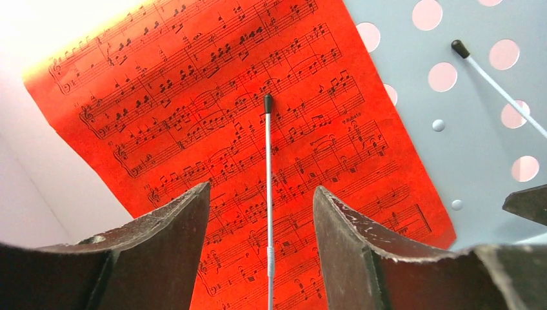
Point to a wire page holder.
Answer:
(268,194)

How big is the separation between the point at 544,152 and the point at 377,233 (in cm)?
21.1

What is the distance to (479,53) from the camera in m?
0.192

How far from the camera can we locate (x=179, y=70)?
18.8 centimetres

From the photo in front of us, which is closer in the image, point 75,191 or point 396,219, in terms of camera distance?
point 396,219

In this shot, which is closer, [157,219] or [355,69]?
[157,219]

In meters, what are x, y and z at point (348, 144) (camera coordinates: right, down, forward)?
(0.056, -0.009, 0.205)

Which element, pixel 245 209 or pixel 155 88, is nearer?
pixel 155 88

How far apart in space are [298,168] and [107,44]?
15.7 centimetres

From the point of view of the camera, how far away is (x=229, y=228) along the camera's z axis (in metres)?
0.216

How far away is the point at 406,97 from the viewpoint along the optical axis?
0.199 meters

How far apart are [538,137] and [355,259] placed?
22.0 centimetres

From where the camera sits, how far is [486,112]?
0.200 m

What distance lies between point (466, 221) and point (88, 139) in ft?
0.950

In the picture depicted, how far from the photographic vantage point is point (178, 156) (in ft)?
0.671

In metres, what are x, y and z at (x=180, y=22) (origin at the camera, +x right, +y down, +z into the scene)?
(-0.061, -0.089, 0.183)

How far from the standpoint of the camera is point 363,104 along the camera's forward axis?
7.85 inches

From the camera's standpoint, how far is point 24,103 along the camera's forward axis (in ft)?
1.664
